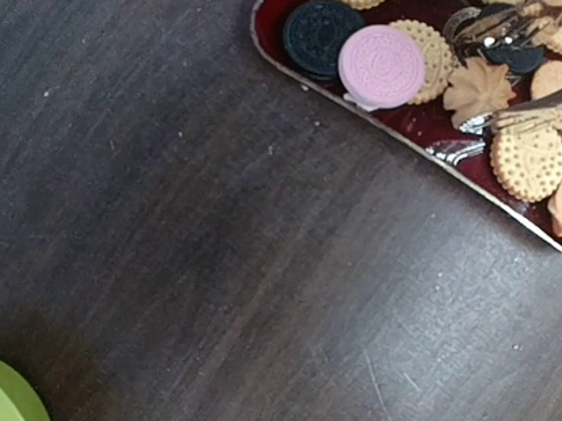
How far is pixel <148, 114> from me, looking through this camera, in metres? 0.243m
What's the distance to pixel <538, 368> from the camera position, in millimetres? 234mm
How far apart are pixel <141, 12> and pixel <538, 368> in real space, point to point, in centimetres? 32.1cm
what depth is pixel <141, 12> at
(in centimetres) 24.6cm
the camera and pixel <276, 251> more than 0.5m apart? no
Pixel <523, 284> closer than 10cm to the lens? no
